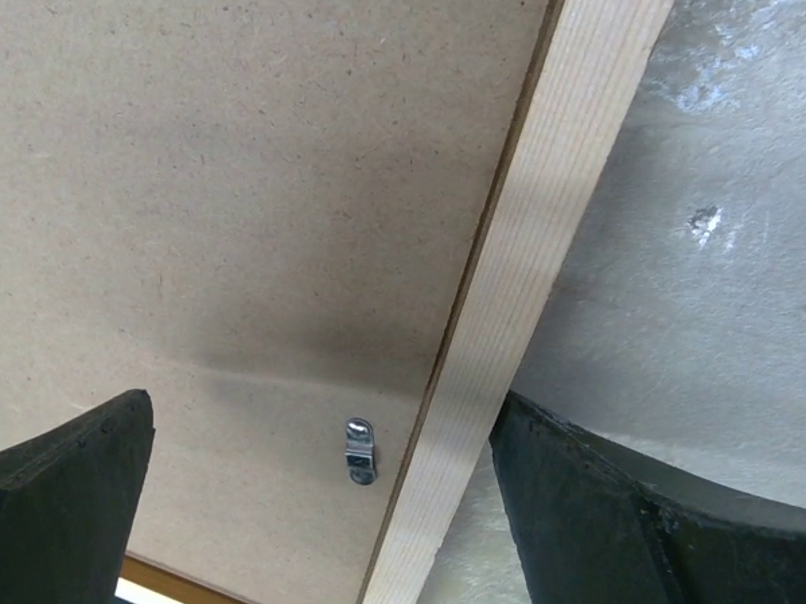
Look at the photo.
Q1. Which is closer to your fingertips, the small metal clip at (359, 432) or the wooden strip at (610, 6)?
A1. The small metal clip

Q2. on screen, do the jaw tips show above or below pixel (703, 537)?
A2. Above

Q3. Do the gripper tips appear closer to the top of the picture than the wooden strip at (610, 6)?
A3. No

